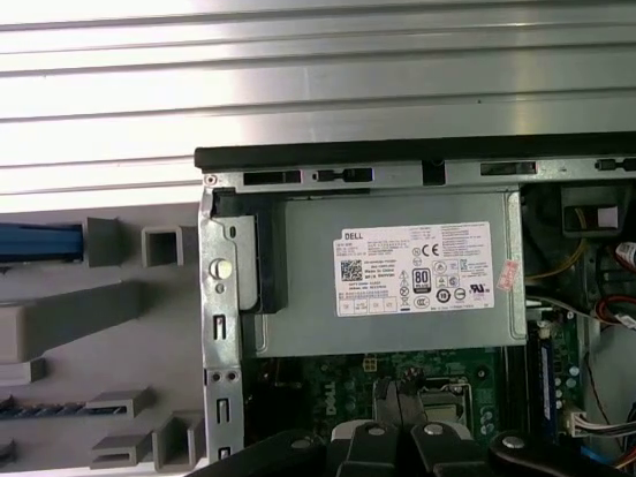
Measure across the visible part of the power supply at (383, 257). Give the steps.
Real size ≈ 13.7 cm
Endpoints: (233, 265), (520, 251)
Apparent size = √((520 − 233)² + (265 − 251)²) = 287 px
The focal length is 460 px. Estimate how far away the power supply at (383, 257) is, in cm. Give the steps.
Depth = focal length × real size / apparent size = 460 × 13.7 / 287 = 22.0 cm
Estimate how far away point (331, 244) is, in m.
0.221
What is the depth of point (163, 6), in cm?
38.0
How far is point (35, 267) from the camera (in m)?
0.365
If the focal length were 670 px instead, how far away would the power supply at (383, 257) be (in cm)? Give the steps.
Depth = focal length × real size / apparent size = 670 × 13.7 / 287 = 32.0 cm
